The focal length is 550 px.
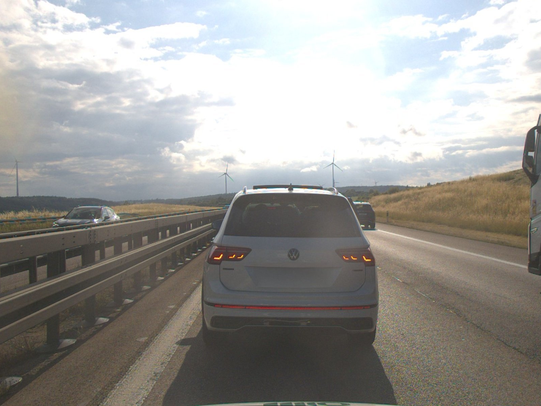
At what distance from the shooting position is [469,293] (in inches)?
362

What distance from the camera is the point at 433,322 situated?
23.2 ft

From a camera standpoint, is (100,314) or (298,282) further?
(100,314)

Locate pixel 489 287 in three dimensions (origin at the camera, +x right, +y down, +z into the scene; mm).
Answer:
(4031, 1472, 10003)

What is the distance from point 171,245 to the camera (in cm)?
1157

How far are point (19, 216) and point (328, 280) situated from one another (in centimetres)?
3527

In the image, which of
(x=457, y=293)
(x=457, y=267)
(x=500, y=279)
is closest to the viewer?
(x=457, y=293)

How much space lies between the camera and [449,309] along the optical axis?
787 centimetres

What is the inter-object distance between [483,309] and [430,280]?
2.97 meters

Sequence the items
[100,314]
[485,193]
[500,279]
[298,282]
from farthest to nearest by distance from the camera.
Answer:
[485,193] → [500,279] → [100,314] → [298,282]

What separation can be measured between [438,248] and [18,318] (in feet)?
55.2

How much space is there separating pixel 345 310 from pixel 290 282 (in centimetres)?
58

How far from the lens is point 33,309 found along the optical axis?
15.8 ft

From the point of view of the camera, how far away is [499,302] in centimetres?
840

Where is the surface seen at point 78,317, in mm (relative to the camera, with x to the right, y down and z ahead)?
(-2785, 1586, 7992)

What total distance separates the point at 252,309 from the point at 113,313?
13.0 ft

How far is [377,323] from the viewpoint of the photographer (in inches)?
196

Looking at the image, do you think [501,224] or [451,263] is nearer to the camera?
[451,263]

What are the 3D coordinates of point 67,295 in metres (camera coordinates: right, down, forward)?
(-2.04, 0.88, 5.52)

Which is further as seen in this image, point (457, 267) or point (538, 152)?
point (457, 267)

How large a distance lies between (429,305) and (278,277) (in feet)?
12.8

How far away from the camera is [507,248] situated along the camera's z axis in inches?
782

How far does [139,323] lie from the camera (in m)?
6.89
